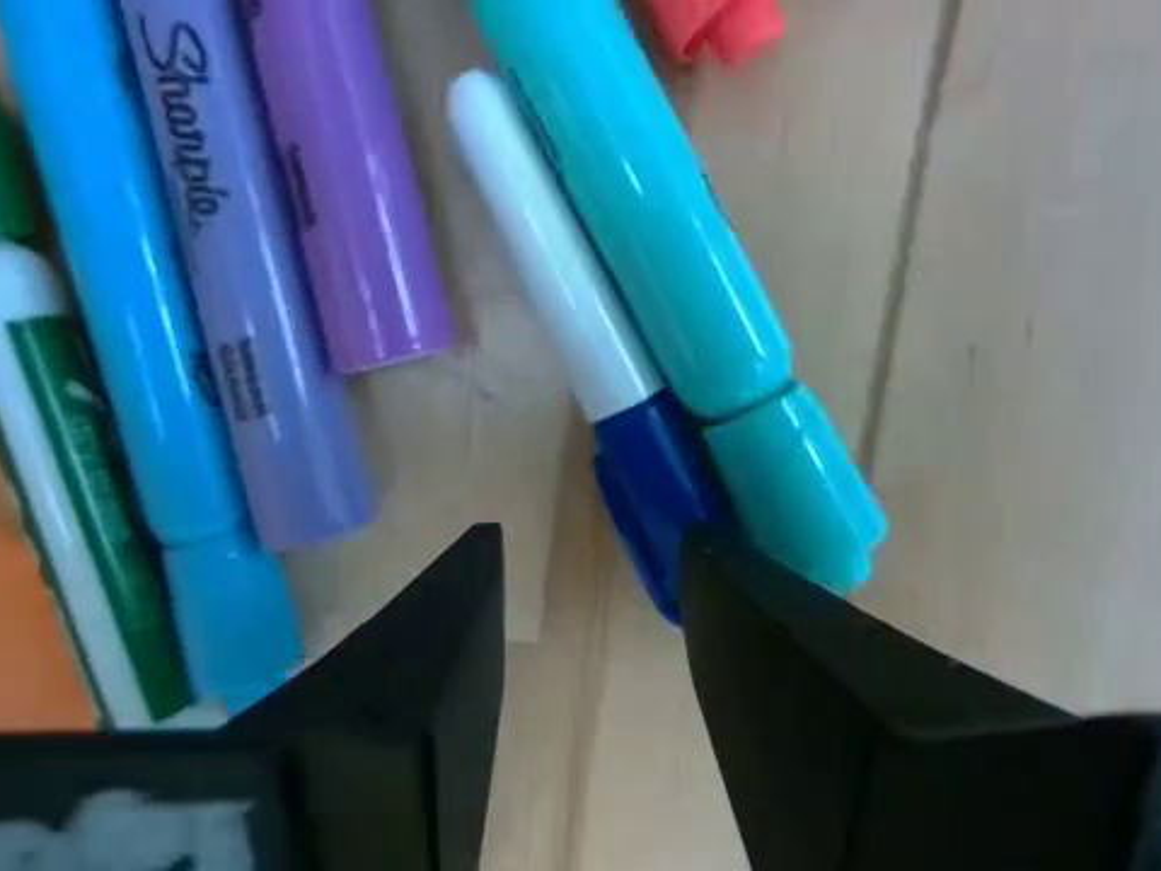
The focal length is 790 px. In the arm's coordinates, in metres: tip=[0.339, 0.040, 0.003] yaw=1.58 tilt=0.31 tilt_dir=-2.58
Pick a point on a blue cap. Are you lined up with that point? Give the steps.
Blue cap: at (238, 627)
Spot straight below the gripper: (612, 545)
Offset right in the picture ≈ -0.054 m
Offset up in the picture ≈ -0.011 m
Picture right, in the arm's axes = (cos(yaw), sin(yaw)) = (cos(1.58), sin(1.58)) = (-0.009, 1.000)
Picture up, in the arm's axes = (-sin(yaw), cos(yaw)) = (-1.000, -0.009)
Move = offset right * picture right + offset up * picture up = -0.054 * (-0.009, 1.000) + (-0.011) * (-1.000, -0.009) = (0.011, -0.054) m
Goal = tip + move = (0.339, 0.040) + (0.011, -0.054) = (0.350, -0.014) m
Length of the move = sqrt(0.011^2 + (-0.054)^2) = 0.055 m
Lined up (within 0.02 m)? 0.055 >= 0.02, so no
